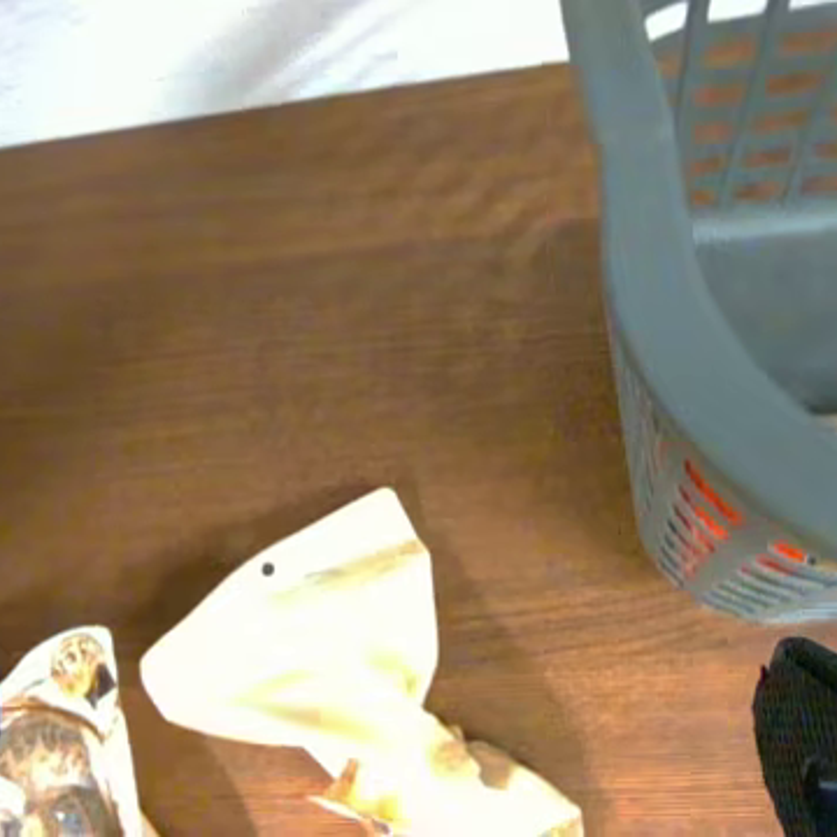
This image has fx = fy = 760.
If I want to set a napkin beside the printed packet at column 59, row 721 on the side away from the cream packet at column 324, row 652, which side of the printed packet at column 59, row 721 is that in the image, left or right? left
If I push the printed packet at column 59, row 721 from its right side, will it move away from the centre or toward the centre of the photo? away from the centre
